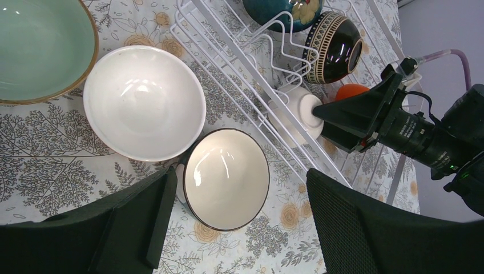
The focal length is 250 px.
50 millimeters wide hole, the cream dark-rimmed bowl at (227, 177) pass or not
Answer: No
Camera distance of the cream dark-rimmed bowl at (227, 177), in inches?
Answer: Its depth is about 13.5 inches.
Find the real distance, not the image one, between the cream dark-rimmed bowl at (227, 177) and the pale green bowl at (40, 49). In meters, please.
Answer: About 0.252 meters apart.
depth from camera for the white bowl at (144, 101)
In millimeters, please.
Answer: About 284 millimeters from the camera.
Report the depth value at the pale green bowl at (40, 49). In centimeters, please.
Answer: I'd estimate 24.1 centimeters.
